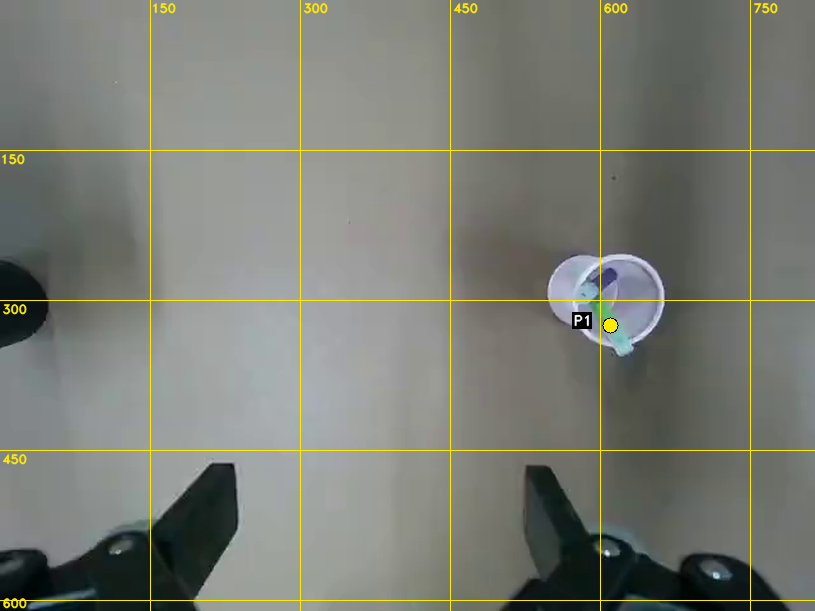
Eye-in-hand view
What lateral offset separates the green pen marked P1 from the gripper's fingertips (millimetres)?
Right by 197 mm.
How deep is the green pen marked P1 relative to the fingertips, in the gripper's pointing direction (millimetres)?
About 326 mm.
